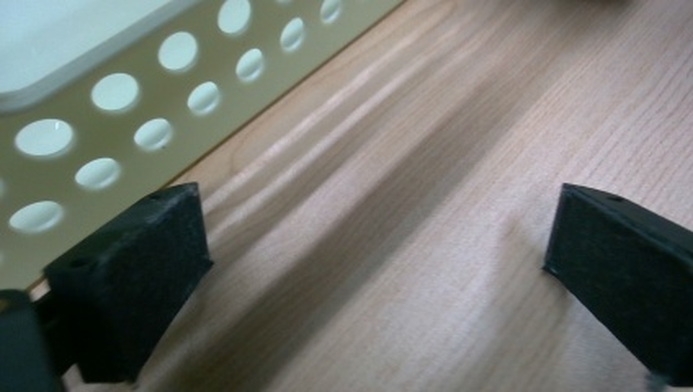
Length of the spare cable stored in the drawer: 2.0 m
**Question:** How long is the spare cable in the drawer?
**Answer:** 2.0 m

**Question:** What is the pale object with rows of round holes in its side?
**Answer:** It looks like a plastic basket or bin.

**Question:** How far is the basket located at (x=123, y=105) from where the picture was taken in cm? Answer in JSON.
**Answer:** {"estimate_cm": 7.4}

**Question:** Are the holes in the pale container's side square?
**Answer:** No, they are round.

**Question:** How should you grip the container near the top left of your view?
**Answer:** Close your fingers gently on its rim or thin wall, and avoid squeezing hard enough to bend it.

